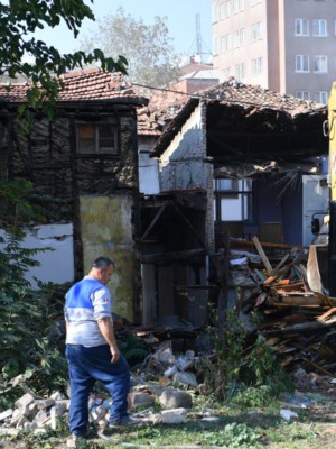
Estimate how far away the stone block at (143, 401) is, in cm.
1039.1
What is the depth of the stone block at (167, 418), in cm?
964.1
